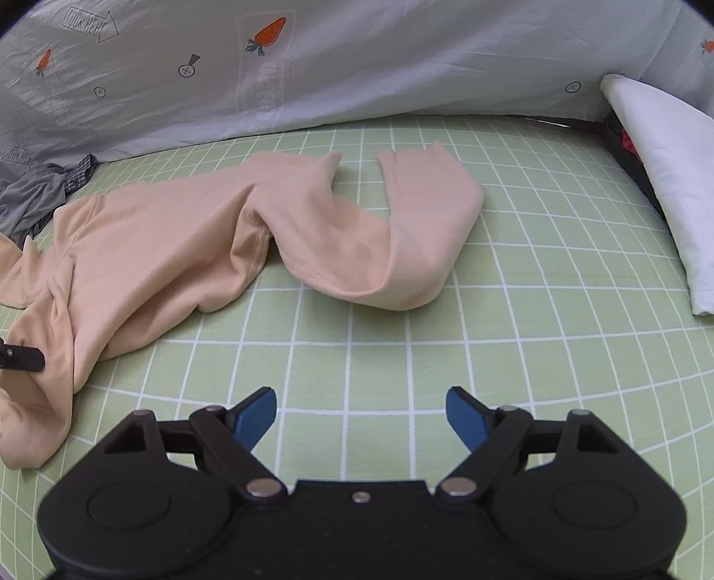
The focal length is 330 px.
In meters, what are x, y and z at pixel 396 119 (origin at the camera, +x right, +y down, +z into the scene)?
(0.048, -0.272, 0.418)

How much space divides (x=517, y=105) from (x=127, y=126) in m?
0.648

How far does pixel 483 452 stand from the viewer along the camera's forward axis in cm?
6.6

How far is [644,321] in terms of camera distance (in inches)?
8.07

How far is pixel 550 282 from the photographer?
0.234 m

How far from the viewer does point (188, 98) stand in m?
0.390

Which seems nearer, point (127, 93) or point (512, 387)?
point (512, 387)

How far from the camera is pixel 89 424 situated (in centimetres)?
17.9

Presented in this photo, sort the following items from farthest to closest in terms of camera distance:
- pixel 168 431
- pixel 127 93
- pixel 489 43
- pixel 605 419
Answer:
pixel 127 93, pixel 489 43, pixel 605 419, pixel 168 431

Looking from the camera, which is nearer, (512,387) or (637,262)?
(512,387)

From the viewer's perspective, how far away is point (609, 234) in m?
0.266

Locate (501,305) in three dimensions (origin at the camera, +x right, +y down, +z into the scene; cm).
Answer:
(10.0, -0.3, 22.5)

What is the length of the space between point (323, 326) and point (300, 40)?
1.234ft

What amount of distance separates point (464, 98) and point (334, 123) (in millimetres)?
183

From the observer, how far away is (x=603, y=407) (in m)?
0.169

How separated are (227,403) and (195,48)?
1.555 feet

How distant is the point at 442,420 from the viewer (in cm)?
18.1

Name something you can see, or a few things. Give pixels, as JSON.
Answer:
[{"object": "folded white cloth", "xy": [661, 179]}]
